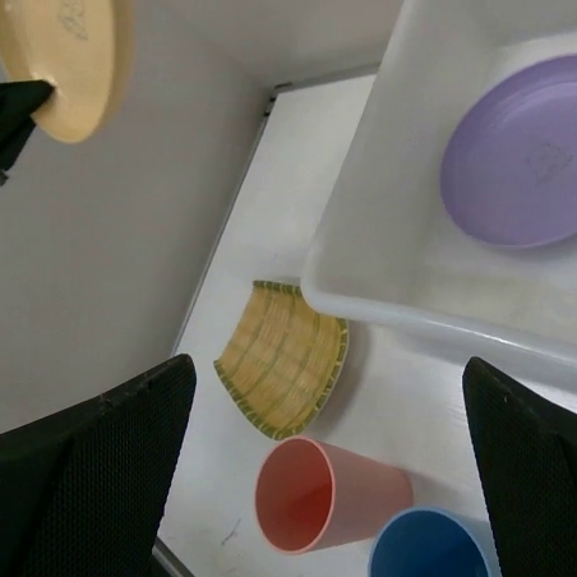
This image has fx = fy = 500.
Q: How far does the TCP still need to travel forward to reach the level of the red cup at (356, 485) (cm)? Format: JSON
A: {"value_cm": 5.9}
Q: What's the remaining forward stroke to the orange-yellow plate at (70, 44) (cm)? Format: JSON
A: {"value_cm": 32.2}
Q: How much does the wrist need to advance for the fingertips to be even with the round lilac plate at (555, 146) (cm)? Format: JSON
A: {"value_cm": 34.2}
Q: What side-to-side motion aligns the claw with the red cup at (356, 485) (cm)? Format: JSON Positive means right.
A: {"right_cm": 1.3}
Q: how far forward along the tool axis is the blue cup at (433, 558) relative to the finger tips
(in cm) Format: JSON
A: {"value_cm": 1.0}
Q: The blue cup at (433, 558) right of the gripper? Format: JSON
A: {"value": true}
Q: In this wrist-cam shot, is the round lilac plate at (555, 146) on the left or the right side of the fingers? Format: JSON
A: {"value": "right"}
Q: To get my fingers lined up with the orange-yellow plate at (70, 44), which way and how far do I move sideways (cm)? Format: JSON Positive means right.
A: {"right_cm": -21.3}
